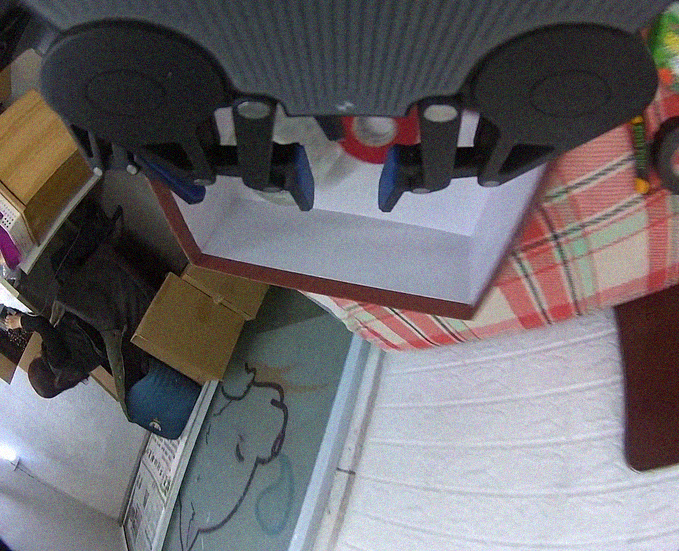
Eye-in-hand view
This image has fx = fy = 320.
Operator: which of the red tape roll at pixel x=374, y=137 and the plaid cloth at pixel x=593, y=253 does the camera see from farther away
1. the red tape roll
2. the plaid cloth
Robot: 2.
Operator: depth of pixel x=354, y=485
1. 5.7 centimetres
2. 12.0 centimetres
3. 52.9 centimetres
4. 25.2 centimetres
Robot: 3.
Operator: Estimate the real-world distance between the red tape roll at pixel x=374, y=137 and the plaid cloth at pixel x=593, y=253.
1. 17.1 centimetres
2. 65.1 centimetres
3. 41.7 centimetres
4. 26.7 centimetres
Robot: 4.
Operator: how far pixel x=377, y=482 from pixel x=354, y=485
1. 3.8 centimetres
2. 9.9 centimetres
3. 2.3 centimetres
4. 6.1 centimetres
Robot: 4.
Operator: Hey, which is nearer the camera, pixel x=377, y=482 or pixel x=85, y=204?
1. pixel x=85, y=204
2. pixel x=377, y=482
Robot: 2.
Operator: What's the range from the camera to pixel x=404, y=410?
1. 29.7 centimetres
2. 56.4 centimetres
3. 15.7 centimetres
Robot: 2.
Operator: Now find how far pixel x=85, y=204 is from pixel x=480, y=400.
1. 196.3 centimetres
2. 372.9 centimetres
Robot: 1.
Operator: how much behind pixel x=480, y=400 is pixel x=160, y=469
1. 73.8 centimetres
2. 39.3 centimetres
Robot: 1.
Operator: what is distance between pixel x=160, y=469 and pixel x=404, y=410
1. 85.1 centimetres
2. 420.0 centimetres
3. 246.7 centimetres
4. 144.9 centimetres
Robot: 4.
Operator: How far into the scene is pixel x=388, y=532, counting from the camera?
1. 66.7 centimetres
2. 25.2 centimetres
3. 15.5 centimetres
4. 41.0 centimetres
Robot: 4.
